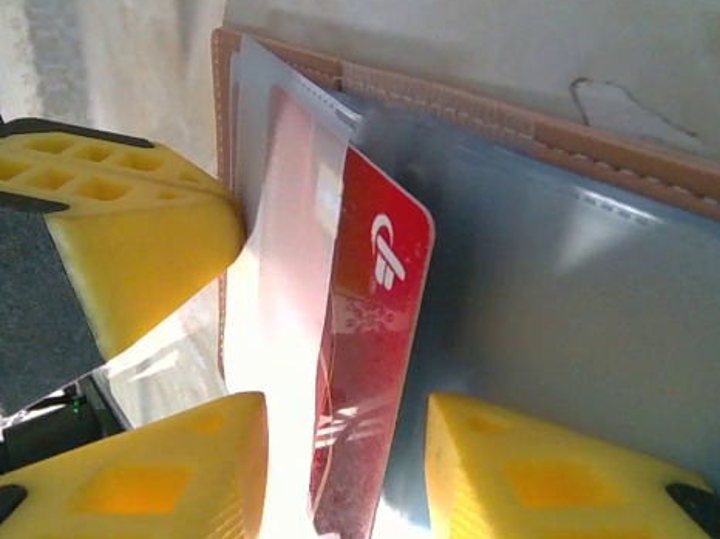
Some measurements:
How much farther forward along the gripper's pointing direction is the red card at <370, 326> than the fingertips? Tell me briefly. Answer: The red card at <370, 326>: 0.8 cm.
Give me the side offset to the red card at <370, 326>, measured from the fingertips. Tell me briefly. Answer: 0.3 cm right, more or less.
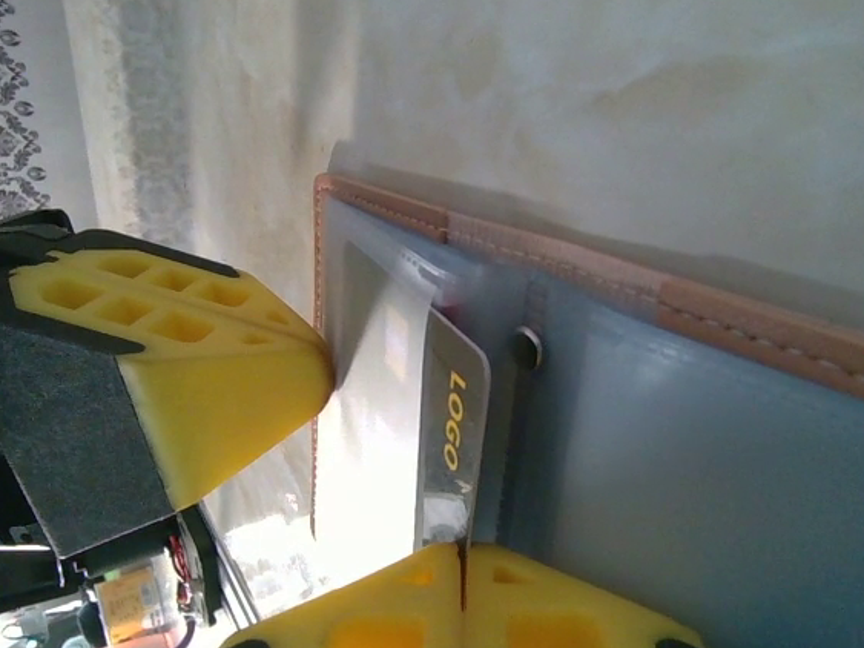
How much farther forward along the gripper's pointing direction is the credit card at <455, 413> than the fingertips? Tell me briefly. Answer: The credit card at <455, 413>: 1.0 cm.
Give me the side offset to the credit card at <455, 413>, measured from the fingertips. Tell me briefly. Answer: 0.1 cm left, more or less.
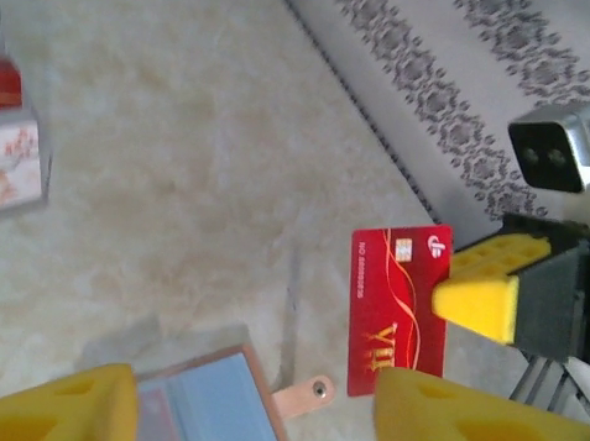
How much farther forward along the gripper's pointing direction is the card holder at <223, 419> than the fingertips? Tell me briefly. Answer: The card holder at <223, 419>: 17.1 cm.
Give me the side offset to the card holder at <223, 419>, measured from the fingertips. Tell me briefly. Answer: 2.2 cm left, more or less.
